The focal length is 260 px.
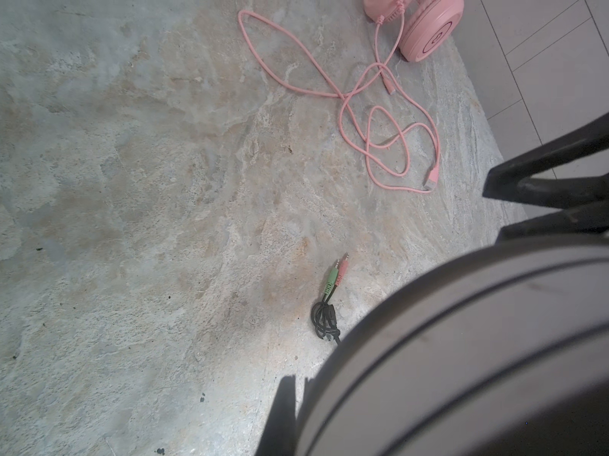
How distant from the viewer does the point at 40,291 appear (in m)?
0.19

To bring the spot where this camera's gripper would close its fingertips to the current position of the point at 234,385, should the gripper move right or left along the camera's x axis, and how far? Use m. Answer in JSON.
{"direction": "left", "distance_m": 0.065}

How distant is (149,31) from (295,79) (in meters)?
0.18

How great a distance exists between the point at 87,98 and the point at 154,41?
0.10 metres

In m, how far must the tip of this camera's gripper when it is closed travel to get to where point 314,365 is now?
0.21

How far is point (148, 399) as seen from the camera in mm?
208

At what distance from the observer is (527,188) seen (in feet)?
0.43

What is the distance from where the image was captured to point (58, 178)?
218 millimetres

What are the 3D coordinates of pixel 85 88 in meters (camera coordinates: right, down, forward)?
(-0.211, -0.125, 0.245)

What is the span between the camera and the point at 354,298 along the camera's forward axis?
12.91 inches

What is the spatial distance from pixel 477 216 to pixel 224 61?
49.0 centimetres

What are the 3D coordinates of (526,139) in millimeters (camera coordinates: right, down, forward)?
(499, -185, 609)

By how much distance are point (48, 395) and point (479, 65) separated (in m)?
0.90

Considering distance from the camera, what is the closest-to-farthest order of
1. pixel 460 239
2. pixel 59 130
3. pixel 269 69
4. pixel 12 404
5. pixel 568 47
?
pixel 12 404
pixel 59 130
pixel 269 69
pixel 460 239
pixel 568 47

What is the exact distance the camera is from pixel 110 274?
21.7cm

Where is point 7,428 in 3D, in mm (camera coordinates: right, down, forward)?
(-215, 135, 167)

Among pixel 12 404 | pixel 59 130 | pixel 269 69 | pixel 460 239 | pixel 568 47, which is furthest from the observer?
pixel 568 47

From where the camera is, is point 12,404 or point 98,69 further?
point 98,69

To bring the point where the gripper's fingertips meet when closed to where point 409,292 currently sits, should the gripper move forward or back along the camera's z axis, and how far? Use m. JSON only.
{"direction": "back", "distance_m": 0.039}

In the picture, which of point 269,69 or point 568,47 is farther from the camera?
point 568,47

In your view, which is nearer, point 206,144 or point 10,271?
point 10,271

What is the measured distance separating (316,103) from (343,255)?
0.21 metres

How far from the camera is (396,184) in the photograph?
41.5 cm

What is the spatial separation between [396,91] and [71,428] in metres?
0.58

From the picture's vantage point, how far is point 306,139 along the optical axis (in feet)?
1.16

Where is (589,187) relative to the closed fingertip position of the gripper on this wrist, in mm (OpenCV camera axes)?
(143, -74, 40)

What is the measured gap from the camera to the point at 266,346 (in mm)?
264
